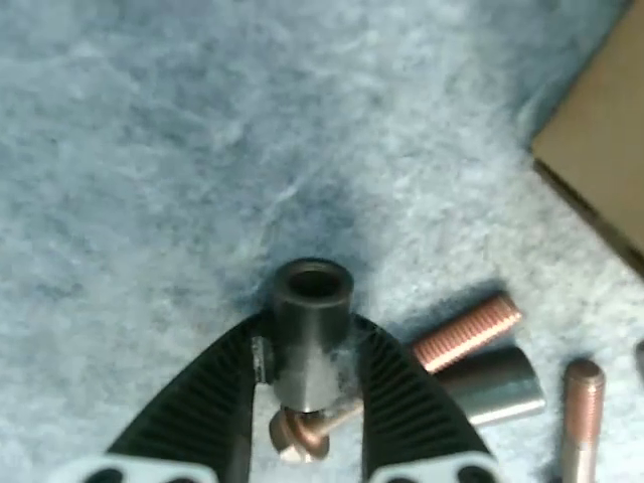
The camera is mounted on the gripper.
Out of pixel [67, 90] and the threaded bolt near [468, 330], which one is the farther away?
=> threaded bolt near [468, 330]
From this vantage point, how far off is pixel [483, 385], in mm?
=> 113
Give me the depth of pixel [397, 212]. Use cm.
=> 9.4
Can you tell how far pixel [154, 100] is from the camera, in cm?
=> 7.9
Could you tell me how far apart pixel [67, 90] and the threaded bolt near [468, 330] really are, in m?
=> 0.096
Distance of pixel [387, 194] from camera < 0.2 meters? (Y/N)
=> Y
